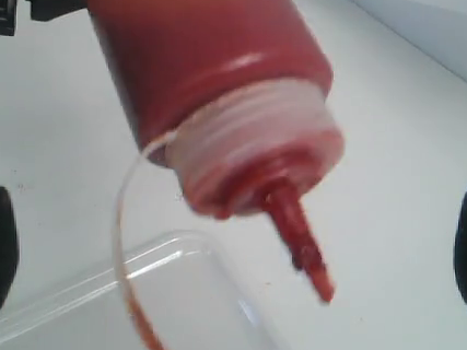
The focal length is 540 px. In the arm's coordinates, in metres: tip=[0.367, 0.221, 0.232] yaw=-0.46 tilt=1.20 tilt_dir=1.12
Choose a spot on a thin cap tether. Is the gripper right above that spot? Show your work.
Thin cap tether: pixel (117, 233)
Where the gripper would land: below the image
Gap right in the image ~ -0.087 m
Gap up in the image ~ 0.190 m
Image right, in the arm's axes = (cos(yaw), sin(yaw)) = (cos(-0.46), sin(-0.46)) = (0.896, -0.444)
Image up, in the arm's axes = (-sin(yaw), cos(yaw)) = (0.444, 0.896)
Move = gap right * image right + gap up * image up = -0.087 * (0.896, -0.444) + 0.190 * (0.444, 0.896) = (0.006, 0.209) m
Goal = tip + move = (0.367, 0.221) + (0.006, 0.209) = (0.373, 0.430) m
Length of the move = sqrt(0.006**2 + 0.209**2) = 0.209 m
Lined up (within 0.02 m)? 0.209 >= 0.02, so no
